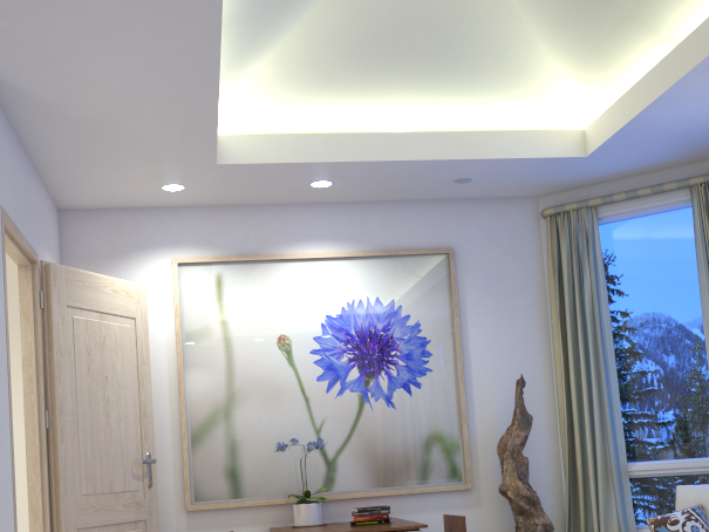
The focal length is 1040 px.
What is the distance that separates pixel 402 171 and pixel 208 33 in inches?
82.2

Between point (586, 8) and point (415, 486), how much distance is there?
2.81 metres

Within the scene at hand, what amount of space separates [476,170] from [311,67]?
1112mm

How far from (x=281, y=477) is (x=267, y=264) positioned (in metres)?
1.26

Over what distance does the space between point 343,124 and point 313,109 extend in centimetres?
20

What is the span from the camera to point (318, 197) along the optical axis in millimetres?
6172

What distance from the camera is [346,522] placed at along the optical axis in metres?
5.90

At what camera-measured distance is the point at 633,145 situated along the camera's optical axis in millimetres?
5557

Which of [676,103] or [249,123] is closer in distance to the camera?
[676,103]

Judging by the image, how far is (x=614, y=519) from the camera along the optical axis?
233 inches

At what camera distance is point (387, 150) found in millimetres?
5547

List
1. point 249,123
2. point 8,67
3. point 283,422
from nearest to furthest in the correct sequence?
point 8,67 → point 249,123 → point 283,422

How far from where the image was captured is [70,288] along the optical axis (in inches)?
207

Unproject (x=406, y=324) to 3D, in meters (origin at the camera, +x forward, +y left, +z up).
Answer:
(6.22, -0.31, -0.35)

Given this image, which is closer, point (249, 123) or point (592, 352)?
point (249, 123)

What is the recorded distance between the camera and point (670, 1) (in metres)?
4.60

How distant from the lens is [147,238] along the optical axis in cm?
611

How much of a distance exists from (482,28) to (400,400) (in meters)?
2.16

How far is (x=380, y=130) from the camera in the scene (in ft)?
18.7

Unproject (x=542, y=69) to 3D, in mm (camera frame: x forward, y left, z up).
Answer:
(5549, -984, 1021)

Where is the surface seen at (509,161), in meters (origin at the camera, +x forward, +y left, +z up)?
(5.69, -0.84, 0.56)

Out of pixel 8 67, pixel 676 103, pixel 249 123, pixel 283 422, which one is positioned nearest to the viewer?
pixel 8 67

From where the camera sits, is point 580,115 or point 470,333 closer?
point 580,115
